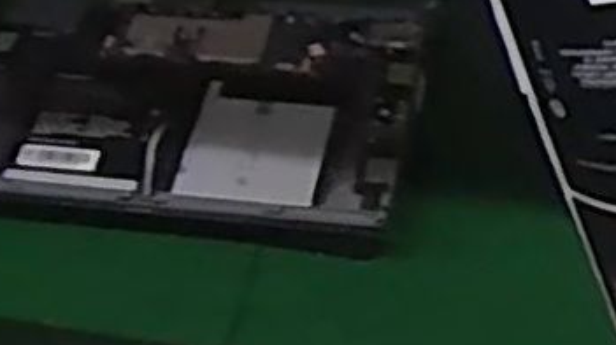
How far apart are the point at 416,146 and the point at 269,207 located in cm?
8.7

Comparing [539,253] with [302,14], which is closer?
[539,253]

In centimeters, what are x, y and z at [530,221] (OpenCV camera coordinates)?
(11.2, 2.5, 60.5)

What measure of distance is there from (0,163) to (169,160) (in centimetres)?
9.3

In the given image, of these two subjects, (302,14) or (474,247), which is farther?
(302,14)

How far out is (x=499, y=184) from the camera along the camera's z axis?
62.4 cm

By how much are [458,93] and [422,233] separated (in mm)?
90

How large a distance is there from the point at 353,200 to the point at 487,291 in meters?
0.082

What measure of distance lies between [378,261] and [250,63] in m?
0.148

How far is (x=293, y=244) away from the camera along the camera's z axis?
62.3cm

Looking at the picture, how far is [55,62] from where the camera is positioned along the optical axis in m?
0.700

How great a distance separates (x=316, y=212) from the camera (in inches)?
23.88

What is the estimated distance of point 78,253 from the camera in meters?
0.636

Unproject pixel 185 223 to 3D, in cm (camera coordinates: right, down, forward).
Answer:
(-6.4, 2.6, 63.0)

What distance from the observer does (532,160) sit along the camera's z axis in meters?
0.624

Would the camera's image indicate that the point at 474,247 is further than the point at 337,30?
No

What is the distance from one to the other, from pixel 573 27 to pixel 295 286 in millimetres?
322

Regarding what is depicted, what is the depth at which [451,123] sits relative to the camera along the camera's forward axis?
0.652 meters

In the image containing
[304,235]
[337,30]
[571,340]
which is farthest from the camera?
[337,30]

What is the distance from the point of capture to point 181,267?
24.32 inches

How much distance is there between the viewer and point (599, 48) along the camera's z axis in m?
0.303

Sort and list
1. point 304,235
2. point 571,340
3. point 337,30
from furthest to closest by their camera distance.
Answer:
point 337,30
point 304,235
point 571,340

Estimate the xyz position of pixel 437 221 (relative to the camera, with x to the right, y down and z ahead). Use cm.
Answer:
(6.7, 2.5, 62.0)
